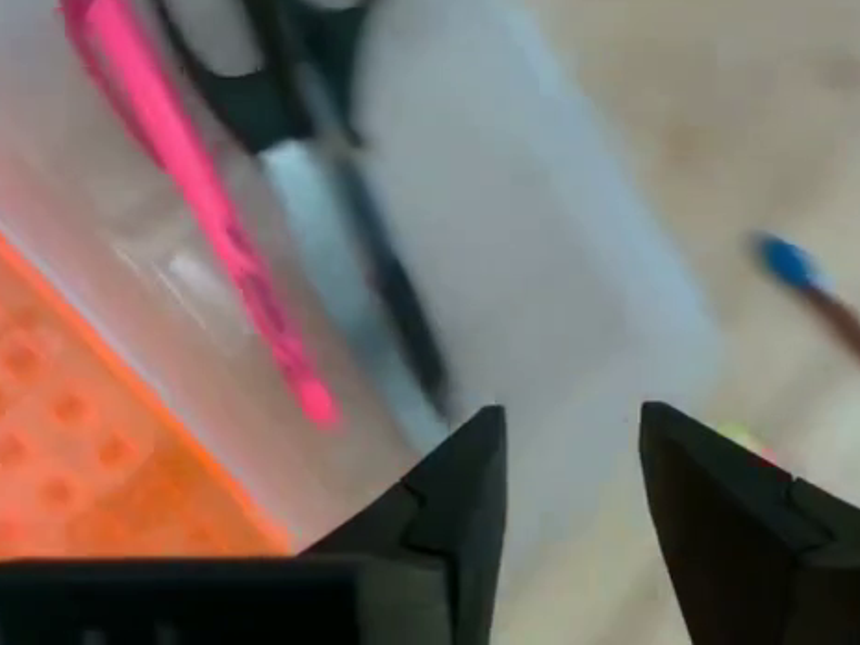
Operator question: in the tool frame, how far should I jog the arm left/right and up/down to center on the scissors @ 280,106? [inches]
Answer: left by 3.3in, then up by 2.1in
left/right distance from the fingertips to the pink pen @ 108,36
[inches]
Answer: left by 4.8in
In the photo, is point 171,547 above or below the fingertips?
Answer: below
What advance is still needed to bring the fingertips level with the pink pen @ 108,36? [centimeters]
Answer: 8.3cm
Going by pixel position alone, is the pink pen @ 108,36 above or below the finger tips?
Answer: above
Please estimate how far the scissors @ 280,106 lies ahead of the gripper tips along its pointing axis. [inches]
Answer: 3.9in
